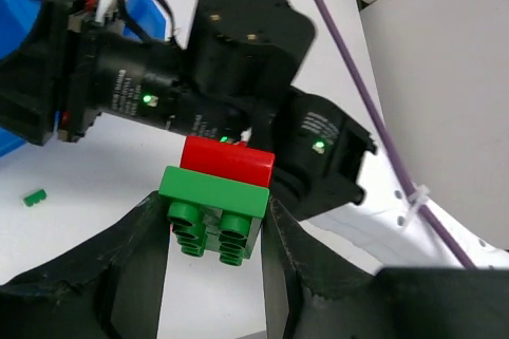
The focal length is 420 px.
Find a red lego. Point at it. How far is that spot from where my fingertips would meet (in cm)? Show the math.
Where the fingertips would meet: pixel (214, 203), depth ≈ 14.9 cm
Red lego: pixel (211, 157), depth ≈ 14.5 cm
Ahead = object depth - fingertip depth = 14.5 - 14.9 = -0.4 cm
Right of the fingertips ≈ -0.1 cm
Down from the fingertips ≈ -1.6 cm
Total distance = √(ahead² + right² + down²) = √((-0.4)² + (-0.1)² + (-1.6)²) = 1.7 cm
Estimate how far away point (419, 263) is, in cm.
31.8
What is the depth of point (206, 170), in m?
0.144
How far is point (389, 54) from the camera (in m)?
1.002
